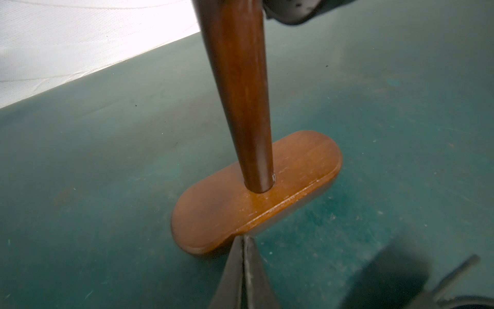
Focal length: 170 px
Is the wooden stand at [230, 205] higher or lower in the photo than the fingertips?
higher
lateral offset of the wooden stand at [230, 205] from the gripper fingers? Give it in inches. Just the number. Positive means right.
-0.3
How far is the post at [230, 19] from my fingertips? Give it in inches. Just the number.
3.8
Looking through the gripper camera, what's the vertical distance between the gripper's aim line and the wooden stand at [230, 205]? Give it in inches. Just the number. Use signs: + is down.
-0.4
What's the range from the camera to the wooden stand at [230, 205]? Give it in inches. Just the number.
4.3
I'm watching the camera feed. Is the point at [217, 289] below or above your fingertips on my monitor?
below
